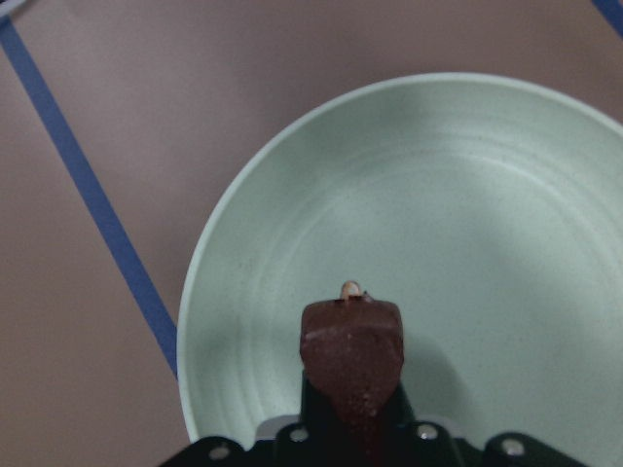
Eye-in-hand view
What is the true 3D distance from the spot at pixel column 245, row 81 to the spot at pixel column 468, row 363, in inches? about 6.1 inches
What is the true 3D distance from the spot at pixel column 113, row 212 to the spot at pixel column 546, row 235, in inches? about 7.2 inches
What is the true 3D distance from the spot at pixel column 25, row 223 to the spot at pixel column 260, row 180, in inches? about 4.4 inches
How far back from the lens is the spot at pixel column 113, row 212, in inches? about 7.8 inches
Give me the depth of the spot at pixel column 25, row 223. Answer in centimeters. about 20.1 centimeters
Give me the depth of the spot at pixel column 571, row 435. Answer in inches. about 6.6 inches
